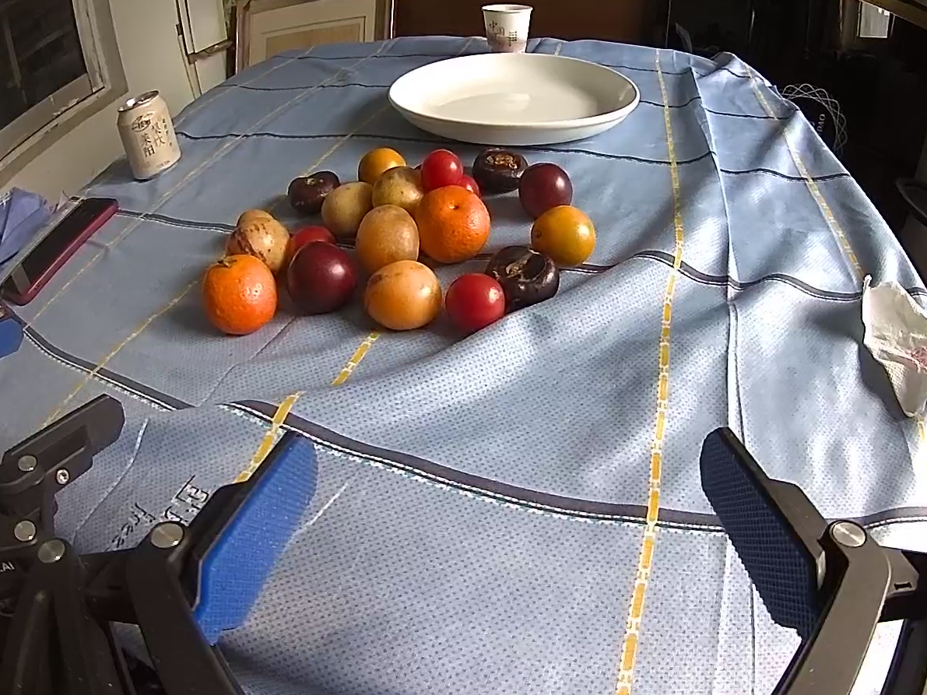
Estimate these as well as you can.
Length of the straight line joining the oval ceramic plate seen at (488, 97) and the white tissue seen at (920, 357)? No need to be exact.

19 in

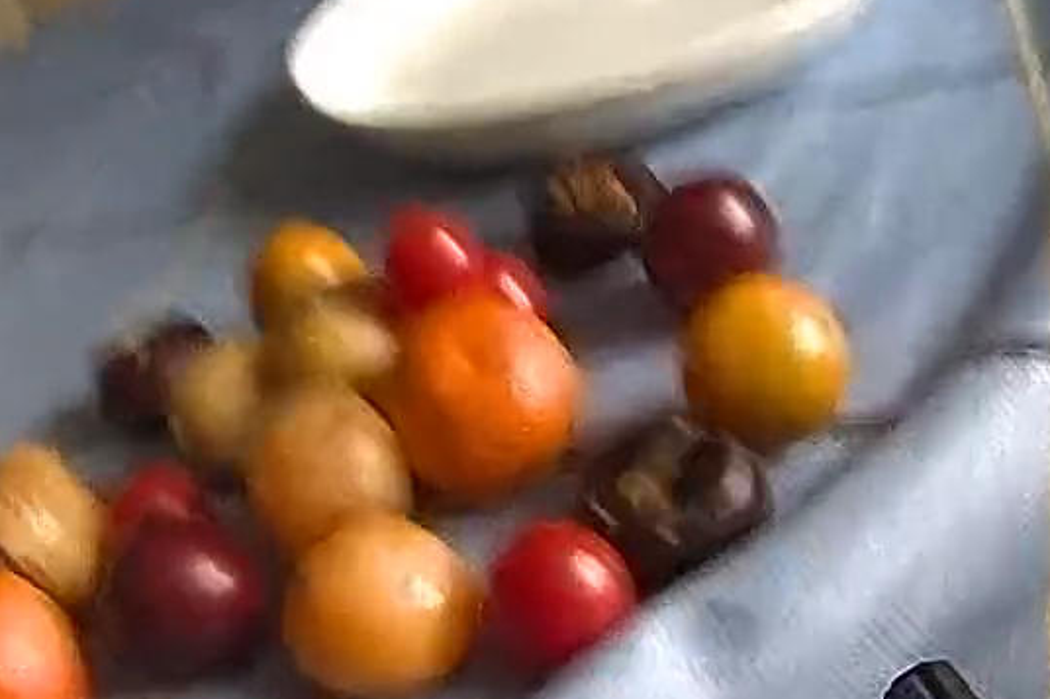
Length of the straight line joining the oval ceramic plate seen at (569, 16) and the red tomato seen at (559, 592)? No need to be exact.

14 in

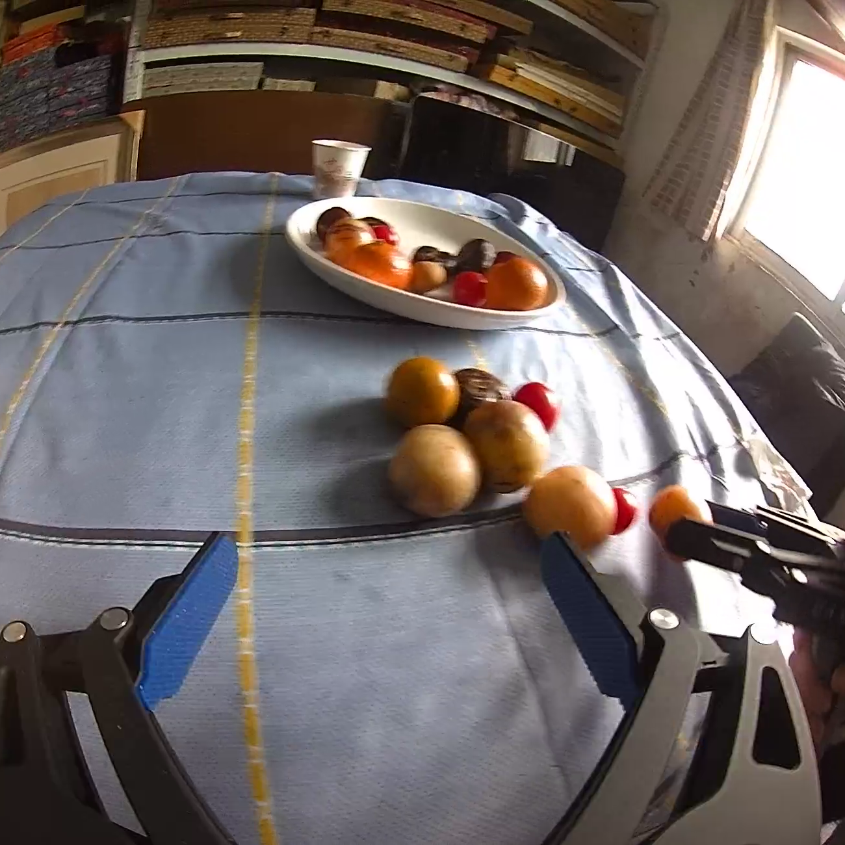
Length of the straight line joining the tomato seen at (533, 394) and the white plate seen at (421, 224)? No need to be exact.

12 in

